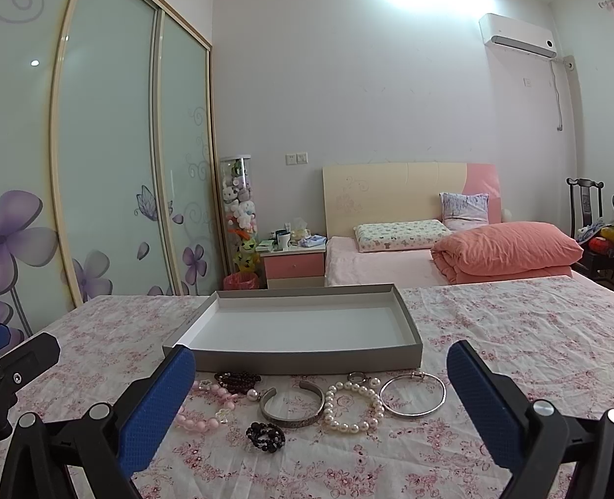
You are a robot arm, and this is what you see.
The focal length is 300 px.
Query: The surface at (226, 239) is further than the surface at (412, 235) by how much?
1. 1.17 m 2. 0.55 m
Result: 2
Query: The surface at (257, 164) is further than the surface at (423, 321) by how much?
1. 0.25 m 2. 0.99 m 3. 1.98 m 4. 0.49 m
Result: 3
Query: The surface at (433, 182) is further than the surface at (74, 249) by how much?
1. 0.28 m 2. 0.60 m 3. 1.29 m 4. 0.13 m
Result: 3
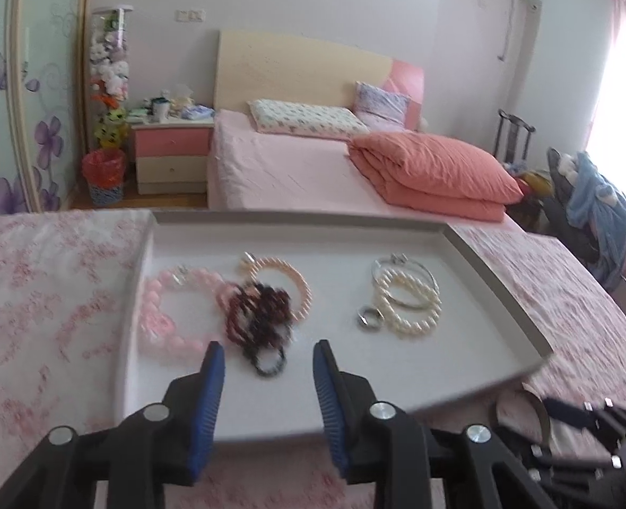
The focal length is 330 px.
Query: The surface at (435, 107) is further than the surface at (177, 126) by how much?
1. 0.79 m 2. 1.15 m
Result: 1
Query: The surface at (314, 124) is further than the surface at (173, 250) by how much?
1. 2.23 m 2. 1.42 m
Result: 2
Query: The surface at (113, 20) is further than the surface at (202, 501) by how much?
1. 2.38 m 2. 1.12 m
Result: 2
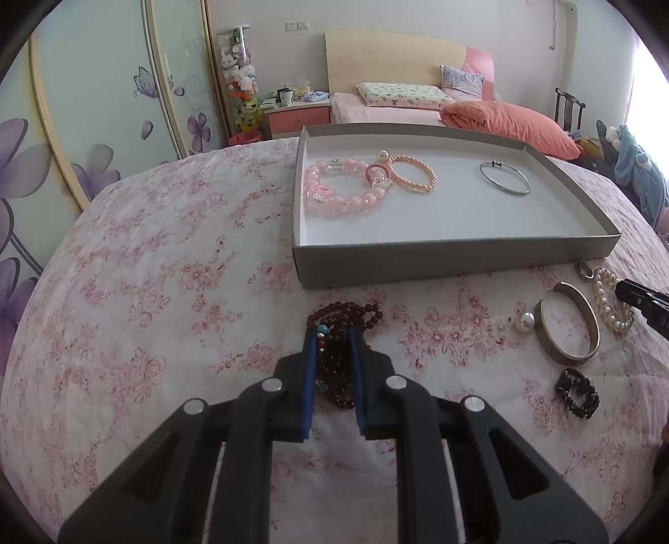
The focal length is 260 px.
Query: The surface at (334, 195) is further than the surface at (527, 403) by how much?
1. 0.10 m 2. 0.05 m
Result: 1
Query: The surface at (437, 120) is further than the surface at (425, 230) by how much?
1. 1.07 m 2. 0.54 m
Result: 1
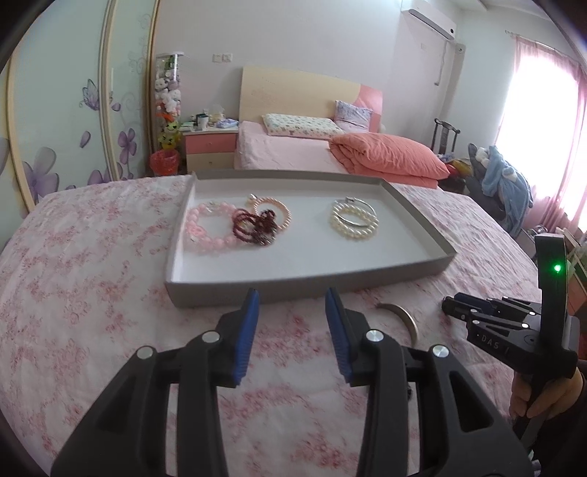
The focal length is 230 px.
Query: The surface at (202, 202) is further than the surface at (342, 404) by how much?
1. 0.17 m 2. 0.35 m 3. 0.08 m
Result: 1
